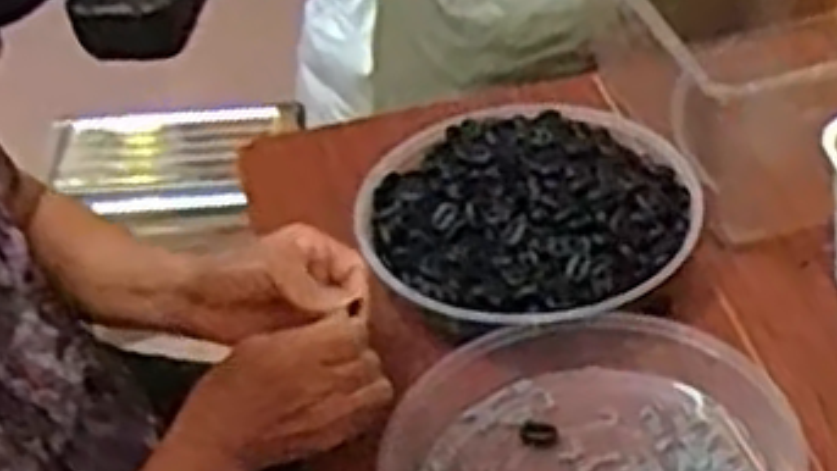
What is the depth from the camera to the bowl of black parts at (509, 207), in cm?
97.4
